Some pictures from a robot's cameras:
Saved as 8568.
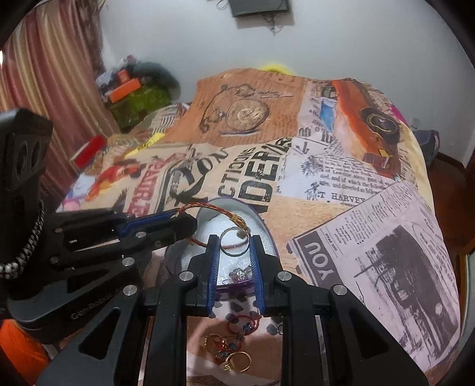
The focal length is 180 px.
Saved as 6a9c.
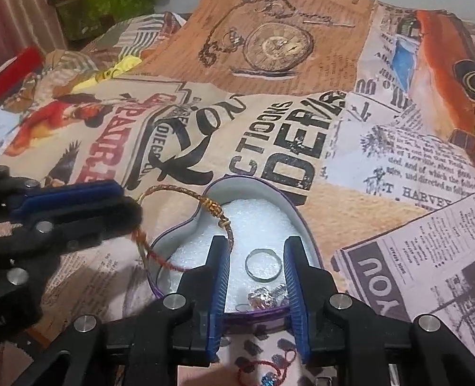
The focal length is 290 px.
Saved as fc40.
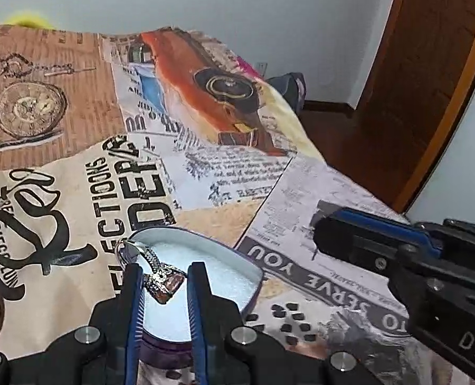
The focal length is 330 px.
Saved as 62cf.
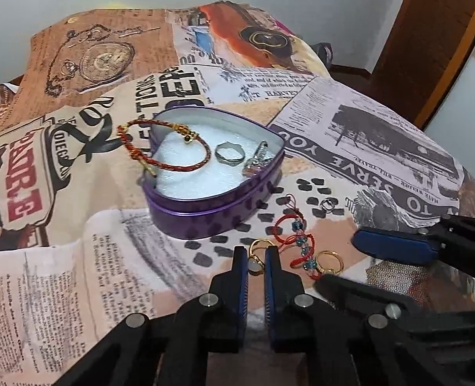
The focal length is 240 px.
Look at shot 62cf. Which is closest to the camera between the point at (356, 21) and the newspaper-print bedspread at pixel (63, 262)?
The nearer one is the newspaper-print bedspread at pixel (63, 262).
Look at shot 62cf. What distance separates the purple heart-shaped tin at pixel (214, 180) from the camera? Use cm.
Approximately 14.6 centimeters.
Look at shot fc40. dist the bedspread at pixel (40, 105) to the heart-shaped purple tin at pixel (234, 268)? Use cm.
Close to 45.2 centimeters.
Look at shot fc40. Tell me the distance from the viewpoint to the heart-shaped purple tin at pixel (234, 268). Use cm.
Approximately 23.0 centimeters.
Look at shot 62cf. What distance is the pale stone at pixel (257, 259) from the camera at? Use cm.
Around 13.4 centimeters.
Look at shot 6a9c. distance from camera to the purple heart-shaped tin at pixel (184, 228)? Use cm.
18.0 centimeters, roughly.
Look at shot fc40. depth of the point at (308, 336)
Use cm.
Somewhere near 22.6 centimeters.
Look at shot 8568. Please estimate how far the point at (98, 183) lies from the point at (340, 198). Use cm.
Approximately 46.2 centimeters.
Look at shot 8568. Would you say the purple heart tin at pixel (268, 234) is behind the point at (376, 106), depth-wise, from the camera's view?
no
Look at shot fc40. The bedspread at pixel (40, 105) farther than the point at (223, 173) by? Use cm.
Roughly 11.3 centimeters farther from the camera.
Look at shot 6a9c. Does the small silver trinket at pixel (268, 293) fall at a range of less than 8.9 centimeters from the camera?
no
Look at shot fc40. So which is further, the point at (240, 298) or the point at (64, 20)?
The point at (64, 20) is further.
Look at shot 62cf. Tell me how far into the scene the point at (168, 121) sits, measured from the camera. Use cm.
Estimated at 17.4 centimeters.
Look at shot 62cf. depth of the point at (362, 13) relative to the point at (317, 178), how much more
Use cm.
Just about 110.6 centimeters.
